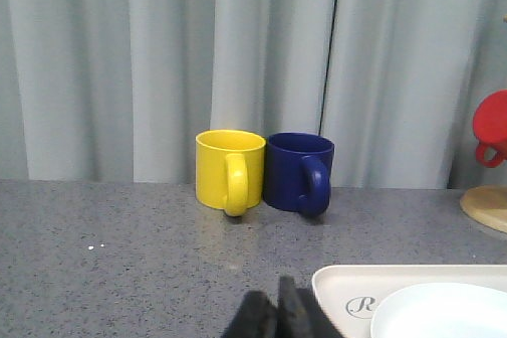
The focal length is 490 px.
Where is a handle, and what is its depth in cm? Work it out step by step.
Position in the image: (313, 202)
Endpoints: (314, 156), (314, 215)
Size in pixels = 215 − 156 = 59 px
Actual size ≈ 7.1 cm
Depth = focal length × actual size / size in pixels = 490 × 7.1 / 59 = 59.0 cm
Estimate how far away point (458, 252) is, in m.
0.558
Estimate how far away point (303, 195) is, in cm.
60.6
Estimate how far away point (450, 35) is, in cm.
64.1
